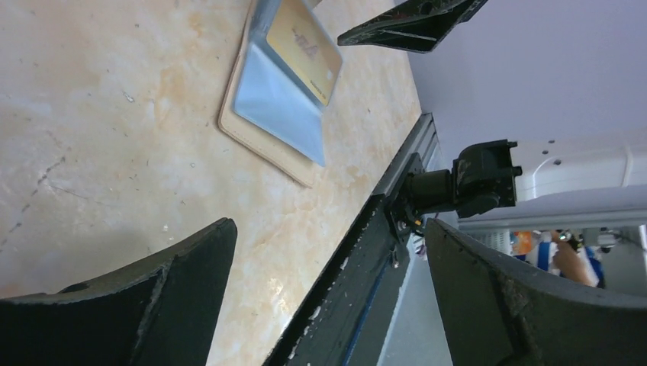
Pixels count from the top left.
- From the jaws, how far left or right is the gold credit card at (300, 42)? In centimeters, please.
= 2.3 to the left
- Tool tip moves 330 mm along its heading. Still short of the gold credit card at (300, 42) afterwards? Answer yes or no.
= no
